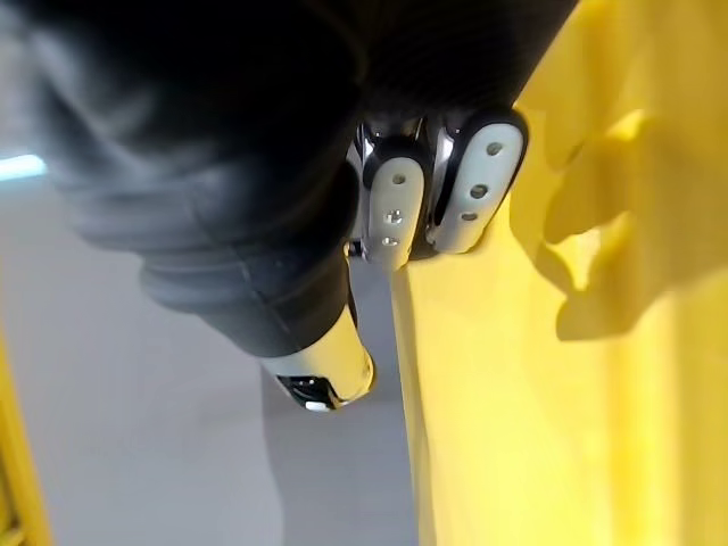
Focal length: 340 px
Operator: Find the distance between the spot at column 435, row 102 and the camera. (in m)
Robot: ~0.076 m.
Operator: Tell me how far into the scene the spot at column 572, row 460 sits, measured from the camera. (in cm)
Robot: ~17.0 cm.
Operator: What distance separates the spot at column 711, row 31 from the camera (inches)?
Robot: ~4.8 in.
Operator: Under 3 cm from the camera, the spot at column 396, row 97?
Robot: Nope.
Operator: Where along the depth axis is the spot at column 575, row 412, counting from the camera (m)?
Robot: ~0.166 m.
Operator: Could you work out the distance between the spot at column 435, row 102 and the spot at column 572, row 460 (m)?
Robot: ~0.183 m.
